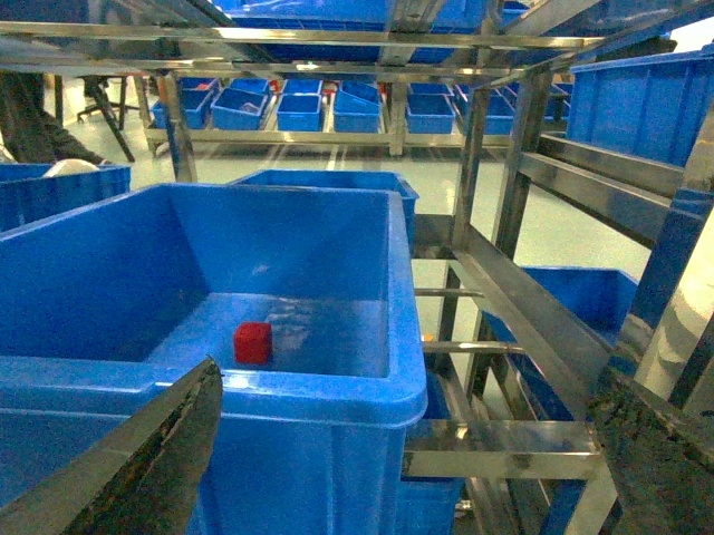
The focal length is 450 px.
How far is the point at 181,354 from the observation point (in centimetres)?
52.8

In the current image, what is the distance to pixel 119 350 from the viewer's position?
0.529 metres

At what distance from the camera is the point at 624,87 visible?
0.823 meters

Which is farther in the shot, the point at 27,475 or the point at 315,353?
the point at 315,353

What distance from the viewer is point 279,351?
0.544m

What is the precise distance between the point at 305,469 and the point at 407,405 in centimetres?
6.5

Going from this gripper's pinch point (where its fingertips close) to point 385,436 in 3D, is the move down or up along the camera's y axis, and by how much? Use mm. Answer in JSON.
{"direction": "down", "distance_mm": 53}

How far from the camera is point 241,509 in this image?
231 mm

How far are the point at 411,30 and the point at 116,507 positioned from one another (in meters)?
0.481

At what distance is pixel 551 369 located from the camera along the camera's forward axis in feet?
1.786

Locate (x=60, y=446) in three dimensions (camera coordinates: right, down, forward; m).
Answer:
(-0.145, 0.081, 0.211)

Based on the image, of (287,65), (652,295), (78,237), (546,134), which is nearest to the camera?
(652,295)

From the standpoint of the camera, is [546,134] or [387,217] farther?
[546,134]

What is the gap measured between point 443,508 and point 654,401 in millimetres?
705

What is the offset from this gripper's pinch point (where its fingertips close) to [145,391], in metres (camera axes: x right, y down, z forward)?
(-0.103, 0.026, 0.087)

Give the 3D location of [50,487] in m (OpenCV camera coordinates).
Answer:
(-0.046, 0.030, 0.064)

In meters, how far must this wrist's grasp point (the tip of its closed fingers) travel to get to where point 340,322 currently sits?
0.524

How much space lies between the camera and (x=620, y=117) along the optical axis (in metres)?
0.837

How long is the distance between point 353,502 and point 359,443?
0.041m

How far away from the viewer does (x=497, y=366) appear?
1213mm

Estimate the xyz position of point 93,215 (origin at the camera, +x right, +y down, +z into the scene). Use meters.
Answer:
(-0.304, -0.068, 0.493)

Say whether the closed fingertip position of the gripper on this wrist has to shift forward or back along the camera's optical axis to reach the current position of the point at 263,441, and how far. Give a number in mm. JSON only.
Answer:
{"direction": "forward", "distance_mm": 106}

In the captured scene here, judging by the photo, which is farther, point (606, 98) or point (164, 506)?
point (606, 98)

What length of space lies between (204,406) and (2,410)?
0.162 m

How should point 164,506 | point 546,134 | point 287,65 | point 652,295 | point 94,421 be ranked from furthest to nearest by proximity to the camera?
point 546,134 → point 287,65 → point 652,295 → point 94,421 → point 164,506

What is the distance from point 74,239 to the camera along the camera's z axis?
1.521ft

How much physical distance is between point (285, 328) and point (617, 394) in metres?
0.536
